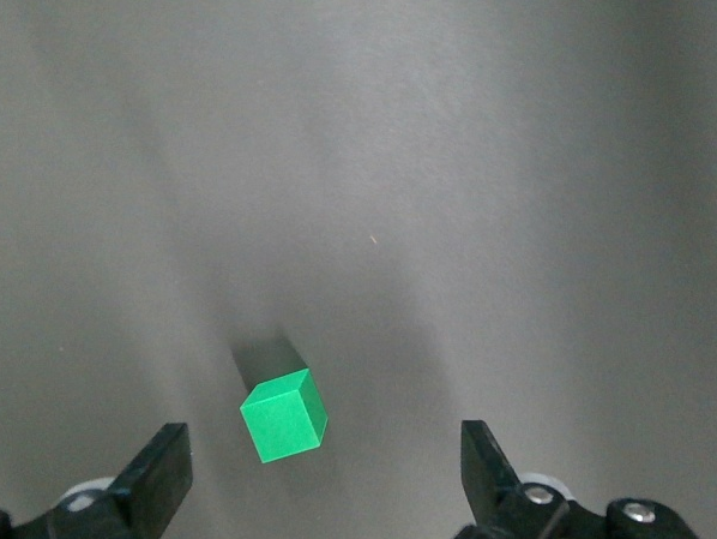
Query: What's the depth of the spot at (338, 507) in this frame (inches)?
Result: Approximately 11.4 in.
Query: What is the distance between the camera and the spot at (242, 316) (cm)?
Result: I'd estimate 27.9 cm.
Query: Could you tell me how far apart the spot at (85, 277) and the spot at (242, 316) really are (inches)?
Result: It's about 3.9 in.
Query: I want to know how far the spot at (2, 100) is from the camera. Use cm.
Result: The spot at (2, 100) sits about 27.0 cm away.
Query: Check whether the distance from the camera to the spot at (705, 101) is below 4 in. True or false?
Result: False
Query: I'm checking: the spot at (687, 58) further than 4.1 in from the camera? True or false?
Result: True
